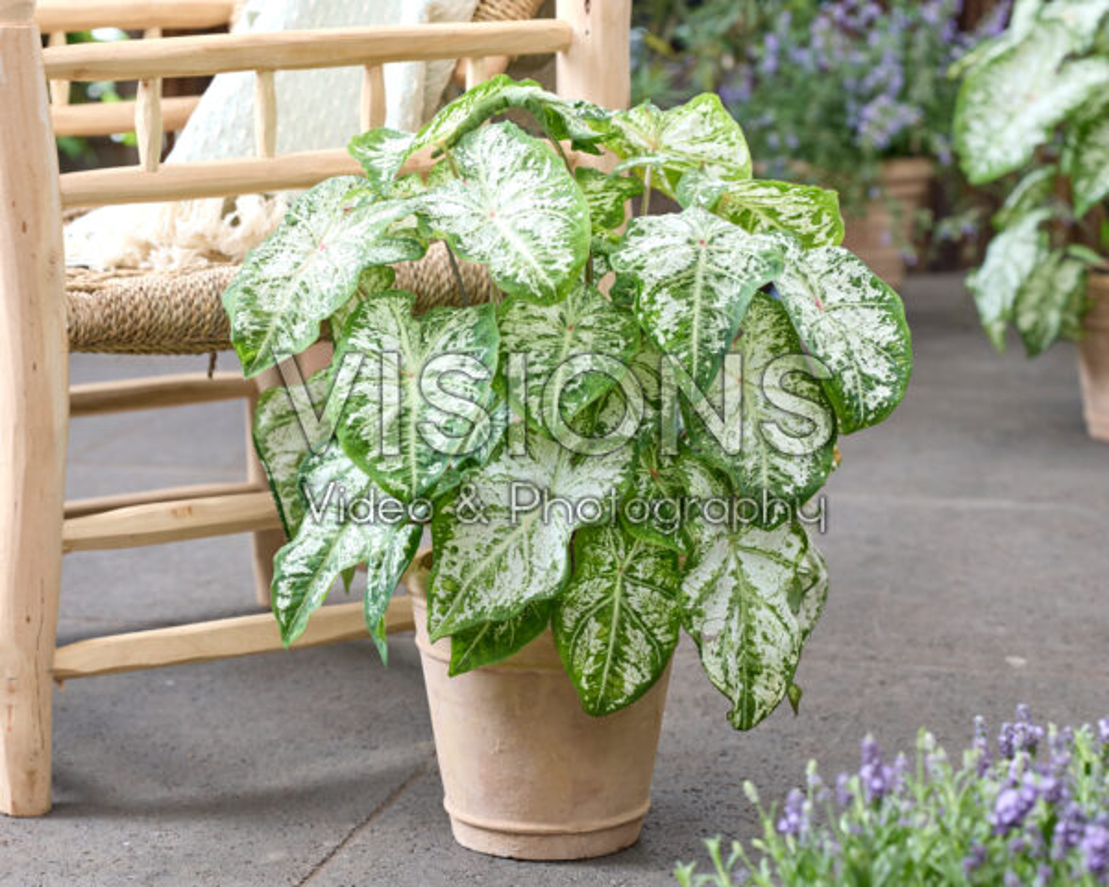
camera to the variegated leaf at <472, 117> distance pls
Approx. 1.74 meters
How far back from the lens is the speckled leaf at <769, 418>?
Approx. 1.71 meters
Let me know the depth of the terracotta pot at <536, 754>.
Approx. 1.78 meters
